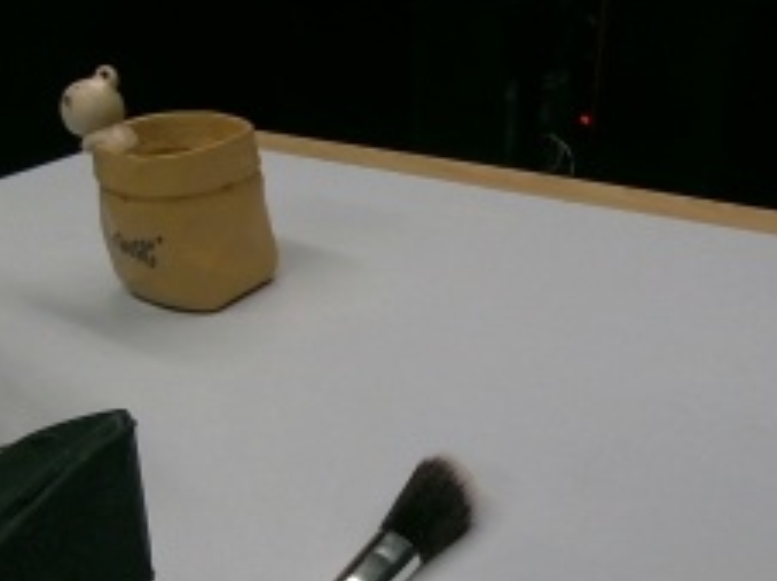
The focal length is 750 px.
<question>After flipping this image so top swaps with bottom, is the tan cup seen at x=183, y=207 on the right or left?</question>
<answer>Left</answer>
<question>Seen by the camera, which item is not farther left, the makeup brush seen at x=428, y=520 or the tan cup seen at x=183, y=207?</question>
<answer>The makeup brush</answer>
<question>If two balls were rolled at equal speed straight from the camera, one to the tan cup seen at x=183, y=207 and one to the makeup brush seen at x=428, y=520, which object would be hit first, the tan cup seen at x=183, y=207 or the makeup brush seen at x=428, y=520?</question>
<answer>The makeup brush</answer>
